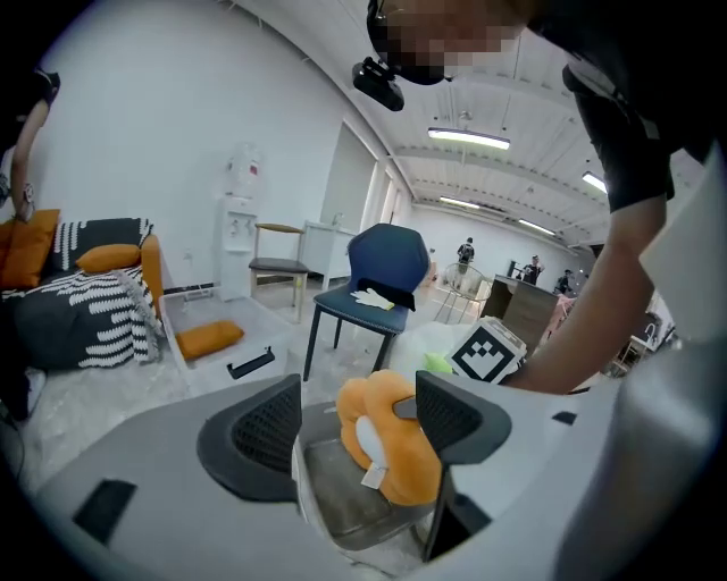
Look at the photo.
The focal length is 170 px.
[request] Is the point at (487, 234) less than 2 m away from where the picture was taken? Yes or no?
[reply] no
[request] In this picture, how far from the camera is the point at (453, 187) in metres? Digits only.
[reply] 3.99
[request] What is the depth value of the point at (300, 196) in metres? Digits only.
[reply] 1.79
